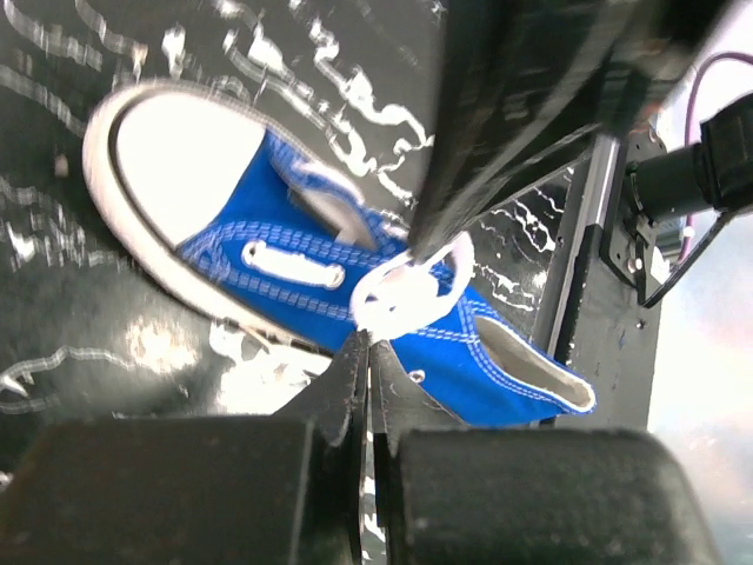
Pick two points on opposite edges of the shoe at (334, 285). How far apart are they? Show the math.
Physical span: about 24.0 cm
Endpoints: (93, 115), (527, 422)
Span in pixels = sqrt((527 - 93)^2 + (422 - 115)^2) = 532 px
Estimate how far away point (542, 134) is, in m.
0.151
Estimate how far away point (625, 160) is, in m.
0.449
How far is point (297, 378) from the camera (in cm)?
23.0
